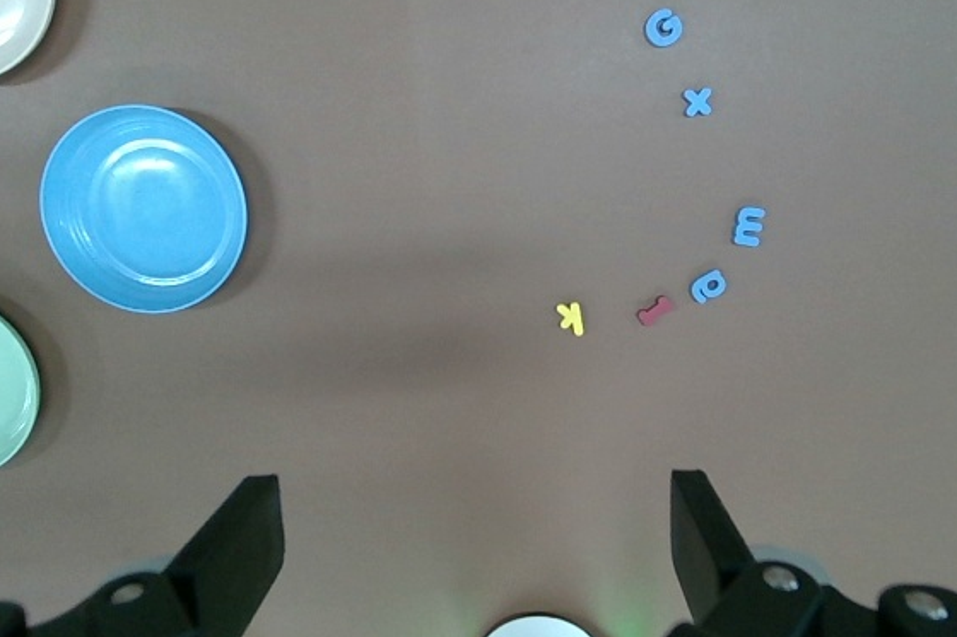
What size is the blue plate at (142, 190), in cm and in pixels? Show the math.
Physical span ≈ 19.9 cm
Edges: (95, 113), (191, 305)
Span in pixels = √((191 - 95)² + (305 - 113)²) = 215 px
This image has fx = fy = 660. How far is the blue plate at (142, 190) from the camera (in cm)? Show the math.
Distance = focal length × physical span / span in pixels = 660 × 19.9 / 215 = 61.1 cm
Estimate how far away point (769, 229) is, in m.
0.63
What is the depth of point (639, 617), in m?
0.71
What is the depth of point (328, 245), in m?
0.65
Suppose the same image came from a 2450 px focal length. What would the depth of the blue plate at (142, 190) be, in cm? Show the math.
Distance = focal length × physical span / span in pixels = 2450 × 19.9 / 215 = 226.8 cm
